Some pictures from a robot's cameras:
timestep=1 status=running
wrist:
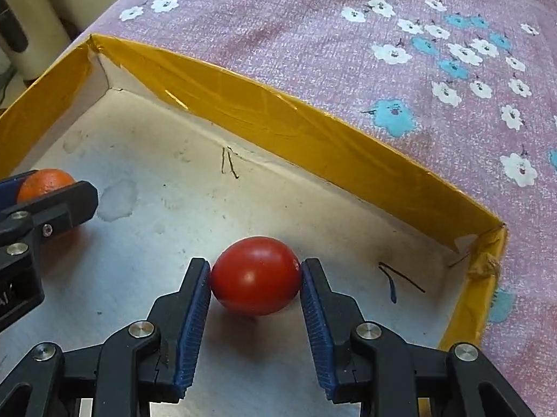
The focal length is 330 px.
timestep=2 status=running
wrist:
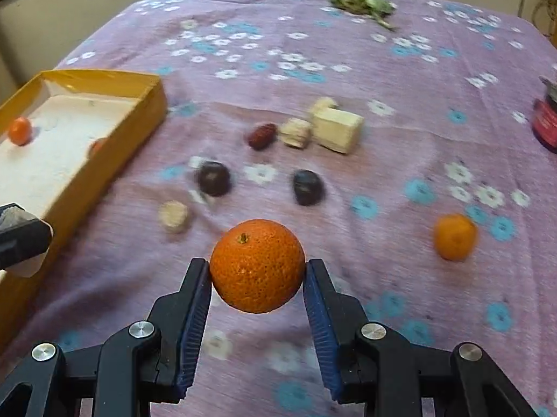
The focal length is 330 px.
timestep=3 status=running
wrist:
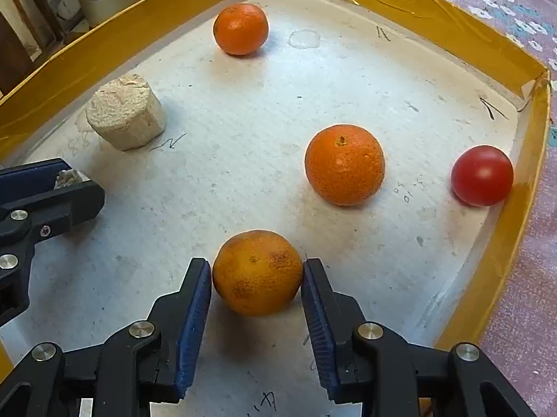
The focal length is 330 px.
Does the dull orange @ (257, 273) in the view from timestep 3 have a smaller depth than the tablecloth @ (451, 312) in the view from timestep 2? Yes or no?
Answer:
yes
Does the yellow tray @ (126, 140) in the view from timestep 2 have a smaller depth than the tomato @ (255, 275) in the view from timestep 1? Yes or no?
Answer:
no
